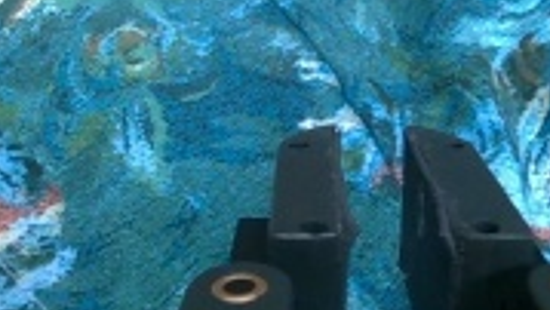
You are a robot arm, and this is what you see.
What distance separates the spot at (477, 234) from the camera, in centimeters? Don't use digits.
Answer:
eight centimetres
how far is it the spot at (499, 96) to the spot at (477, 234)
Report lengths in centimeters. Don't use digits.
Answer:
nine centimetres
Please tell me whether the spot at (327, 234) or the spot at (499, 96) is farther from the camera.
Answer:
the spot at (499, 96)
